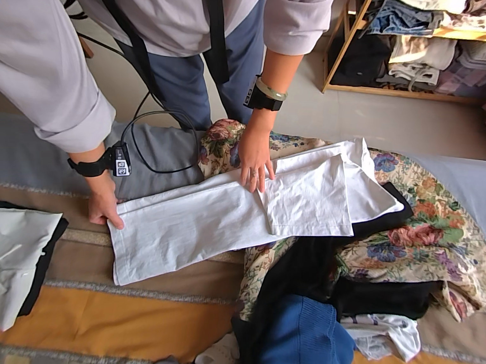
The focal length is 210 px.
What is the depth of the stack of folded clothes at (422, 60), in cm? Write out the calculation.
Edges: (391, 52), (450, 64)
Real size ~ 31.8 cm
Apparent size = sqrt((450 - 391)**2 + (64 - 52)**2) = 60 px
Depth = focal length * real size / apparent size = 210 * 31.8 / 60 = 111.3 cm
